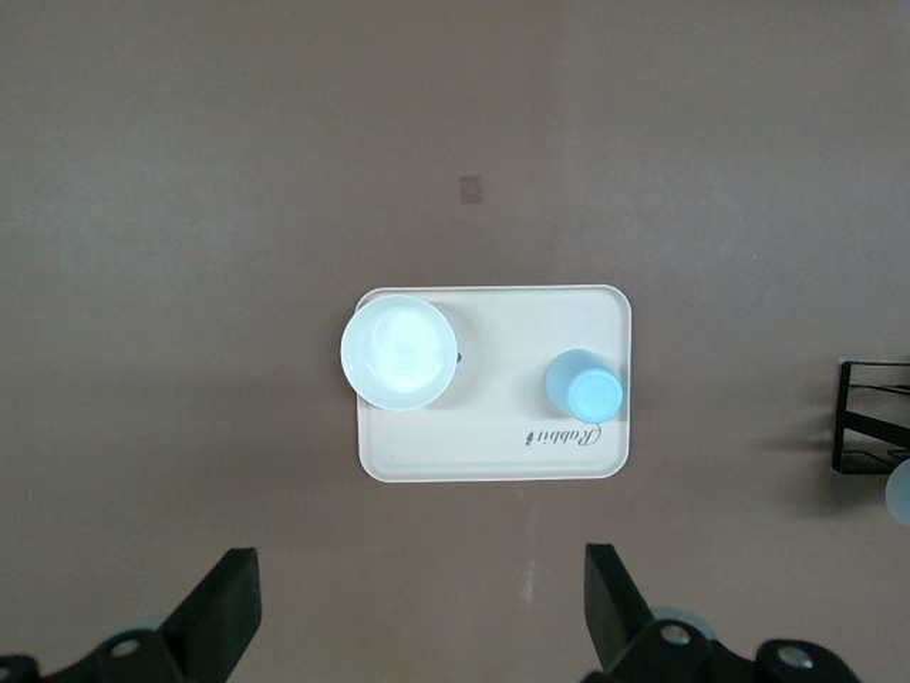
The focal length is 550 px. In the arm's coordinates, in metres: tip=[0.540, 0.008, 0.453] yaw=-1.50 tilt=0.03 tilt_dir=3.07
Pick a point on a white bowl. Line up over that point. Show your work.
White bowl: at (400, 347)
Going straight down, the gripper lands at: (452, 358)
Error right in the image ~ -0.055 m
Error up in the image ~ 0.010 m
Image right, in the arm's axes = (cos(yaw), sin(yaw)) = (cos(-1.50), sin(-1.50)) = (0.071, -0.997)
Image up, in the arm's axes = (-sin(yaw), cos(yaw)) = (0.997, 0.071)
Move = error right * image right + error up * image up = -0.055 * (0.071, -0.997) + 0.010 * (0.997, 0.071) = (0.006, 0.056) m
Goal = tip + move = (0.540, 0.008) + (0.006, 0.056) = (0.546, 0.064) m
Distance to move = sqrt(0.006**2 + 0.056**2) = 0.056 m
Already lined up (within 0.02 m)? 0.056 >= 0.02, so no
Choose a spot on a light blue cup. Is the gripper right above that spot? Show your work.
Light blue cup: at (583, 387)
Going straight down, the gripper lands at: (452, 358)
Error right in the image ~ 0.126 m
Error up in the image ~ -0.021 m
Image right, in the arm's axes = (cos(yaw), sin(yaw)) = (cos(-1.50), sin(-1.50)) = (0.071, -0.997)
Image up, in the arm's axes = (-sin(yaw), cos(yaw)) = (0.997, 0.071)
Move = error right * image right + error up * image up = 0.126 * (0.071, -0.997) + (-0.021) * (0.997, 0.071) = (-0.012, -0.127) m
Goal = tip + move = (0.540, 0.008) + (-0.012, -0.127) = (0.528, -0.119) m
Distance to move = sqrt((-0.012)**2 + (-0.127)**2) = 0.128 m
Lined up (within 0.02 m)? 0.128 >= 0.02, so no
